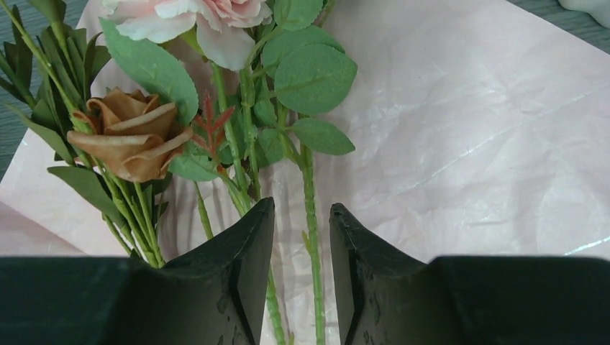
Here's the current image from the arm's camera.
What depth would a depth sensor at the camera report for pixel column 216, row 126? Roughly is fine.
150 mm.
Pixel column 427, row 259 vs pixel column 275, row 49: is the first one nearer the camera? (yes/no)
No.
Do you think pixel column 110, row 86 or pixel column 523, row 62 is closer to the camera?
Pixel column 523, row 62.
